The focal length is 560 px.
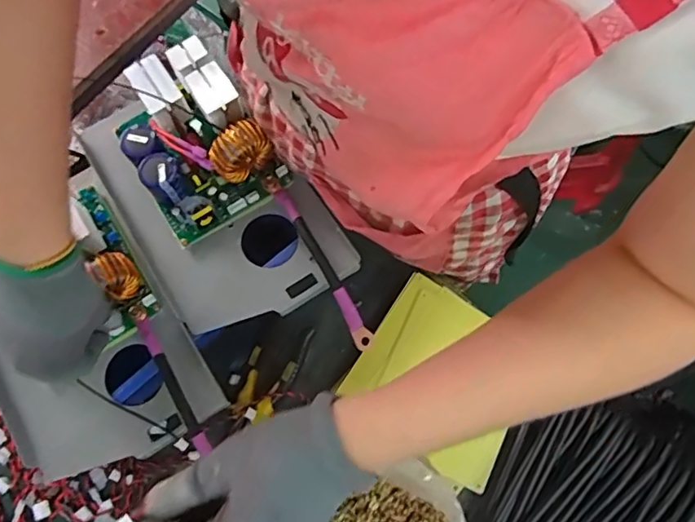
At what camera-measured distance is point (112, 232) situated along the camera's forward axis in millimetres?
507

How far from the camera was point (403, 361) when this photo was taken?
542 millimetres

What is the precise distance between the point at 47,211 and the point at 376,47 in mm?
245

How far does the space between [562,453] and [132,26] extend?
2.074 feet

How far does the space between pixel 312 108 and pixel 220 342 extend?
1.021 ft

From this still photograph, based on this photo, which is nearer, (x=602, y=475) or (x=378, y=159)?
(x=378, y=159)

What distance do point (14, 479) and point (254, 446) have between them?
1.202ft

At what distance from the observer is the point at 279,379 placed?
0.544 m

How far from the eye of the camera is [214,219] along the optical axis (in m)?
0.515

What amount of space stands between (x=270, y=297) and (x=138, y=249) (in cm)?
13.2

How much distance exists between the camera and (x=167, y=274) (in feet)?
1.668

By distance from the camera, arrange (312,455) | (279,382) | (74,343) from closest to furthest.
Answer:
(312,455), (74,343), (279,382)

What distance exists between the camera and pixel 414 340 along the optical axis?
54.8cm

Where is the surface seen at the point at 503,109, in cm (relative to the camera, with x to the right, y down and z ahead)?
(5.8, -5.6, 21.1)

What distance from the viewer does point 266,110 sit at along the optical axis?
452 millimetres

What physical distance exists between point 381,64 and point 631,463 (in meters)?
0.462

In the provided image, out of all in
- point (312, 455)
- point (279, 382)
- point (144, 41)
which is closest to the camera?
point (312, 455)

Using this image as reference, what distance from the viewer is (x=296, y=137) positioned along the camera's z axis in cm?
43.4

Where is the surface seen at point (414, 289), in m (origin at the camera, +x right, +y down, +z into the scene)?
(0.067, 0.029, 0.566)

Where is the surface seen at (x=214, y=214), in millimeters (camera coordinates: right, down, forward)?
(-125, -44, 516)

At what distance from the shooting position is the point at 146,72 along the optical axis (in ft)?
1.576

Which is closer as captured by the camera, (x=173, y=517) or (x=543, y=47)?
(x=543, y=47)

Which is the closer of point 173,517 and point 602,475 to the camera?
point 173,517
